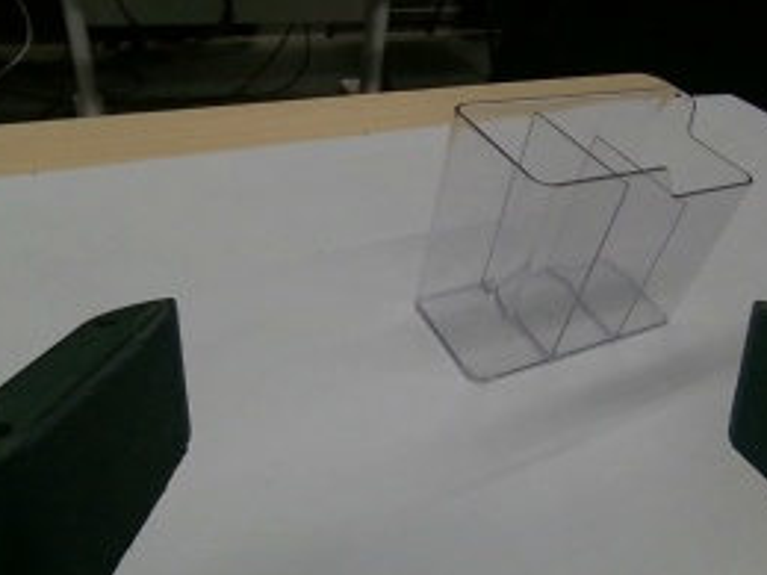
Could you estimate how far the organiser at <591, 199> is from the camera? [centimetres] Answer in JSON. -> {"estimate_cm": 22.8}
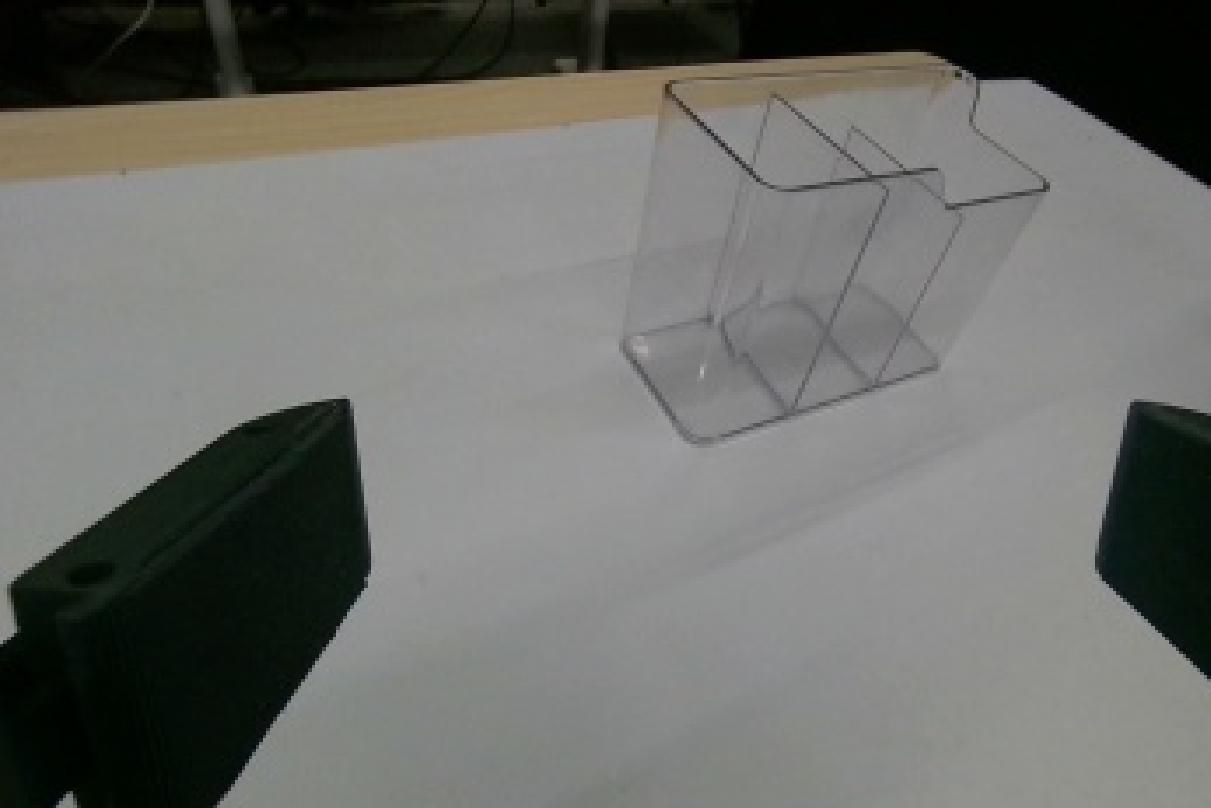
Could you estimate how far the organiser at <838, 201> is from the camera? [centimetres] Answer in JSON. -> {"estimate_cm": 20.4}
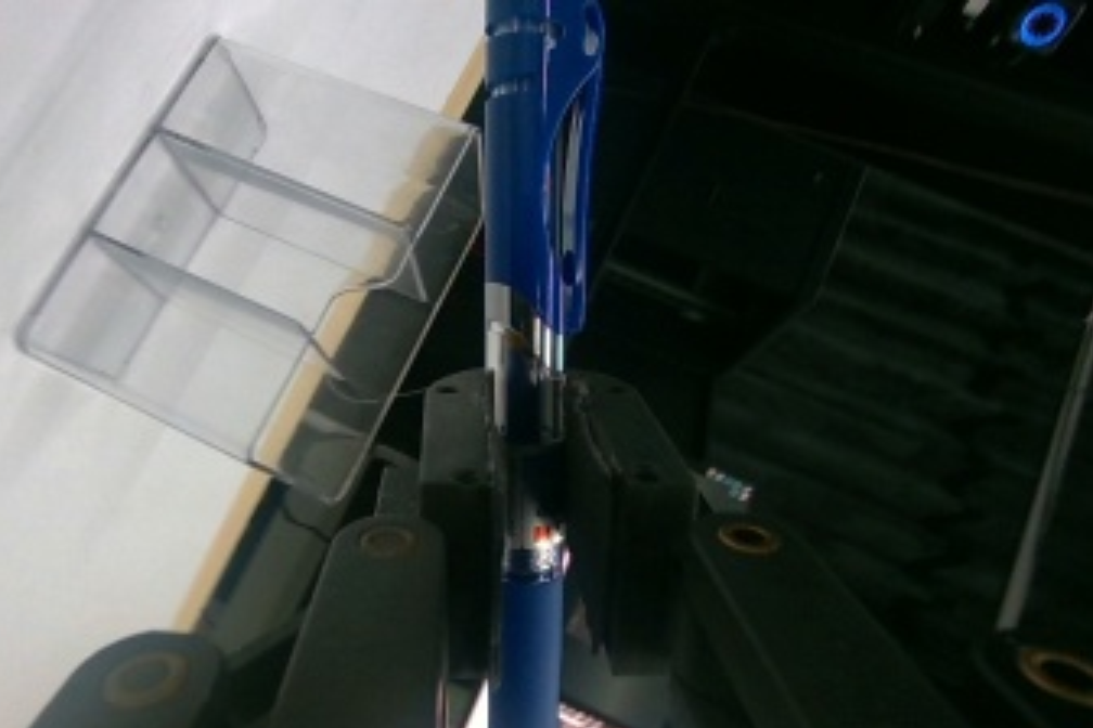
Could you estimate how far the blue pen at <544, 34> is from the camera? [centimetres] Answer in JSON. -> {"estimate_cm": 8.3}
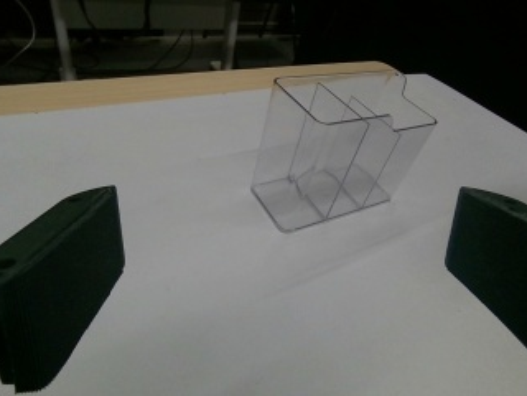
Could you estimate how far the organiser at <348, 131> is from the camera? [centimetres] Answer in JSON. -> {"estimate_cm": 22.9}
